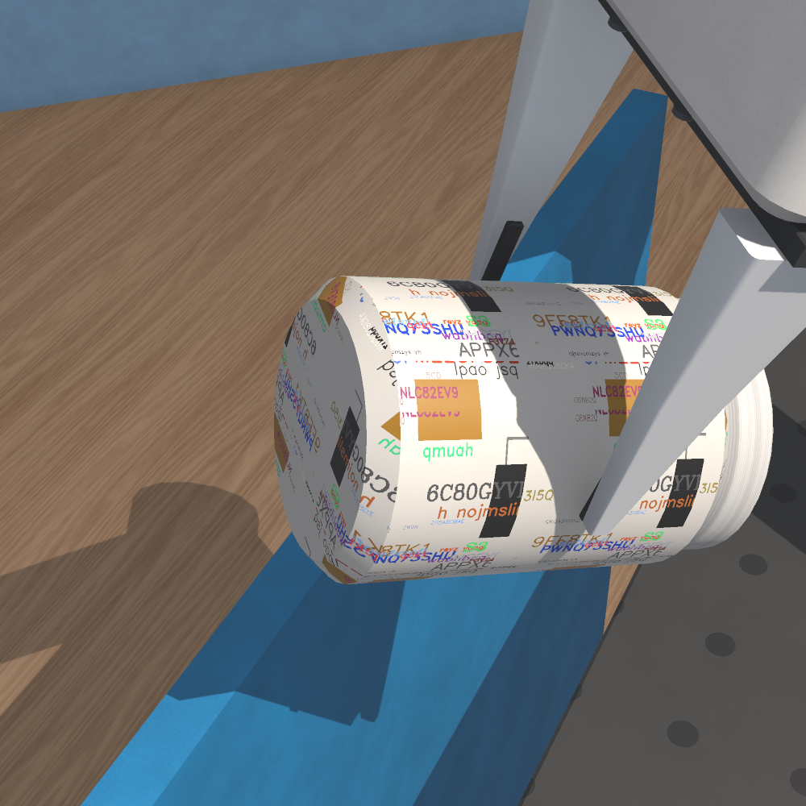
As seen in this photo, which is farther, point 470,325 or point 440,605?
point 440,605

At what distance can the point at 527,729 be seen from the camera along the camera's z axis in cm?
88.1

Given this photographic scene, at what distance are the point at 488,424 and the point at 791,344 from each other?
1.568ft

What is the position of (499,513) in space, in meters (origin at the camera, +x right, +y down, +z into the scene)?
(0.024, 0.027, 0.323)

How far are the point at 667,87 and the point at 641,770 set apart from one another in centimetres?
34.2

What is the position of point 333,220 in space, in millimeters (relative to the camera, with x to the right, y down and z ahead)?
(-118, -310, 2242)

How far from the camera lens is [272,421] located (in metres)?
1.870

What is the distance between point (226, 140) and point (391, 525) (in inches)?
87.38

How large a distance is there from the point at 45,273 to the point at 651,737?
5.800 feet

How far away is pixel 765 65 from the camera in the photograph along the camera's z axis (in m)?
0.243

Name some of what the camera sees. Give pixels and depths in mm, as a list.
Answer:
- jar (489, 430): 315 mm

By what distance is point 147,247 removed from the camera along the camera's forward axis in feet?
7.209

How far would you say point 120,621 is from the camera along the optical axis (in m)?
1.608

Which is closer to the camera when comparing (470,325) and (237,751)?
(470,325)

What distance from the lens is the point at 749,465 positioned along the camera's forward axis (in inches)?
13.90

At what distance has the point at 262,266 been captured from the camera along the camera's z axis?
7.048ft

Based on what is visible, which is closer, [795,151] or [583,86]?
[795,151]

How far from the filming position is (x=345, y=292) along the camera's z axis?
0.329 meters
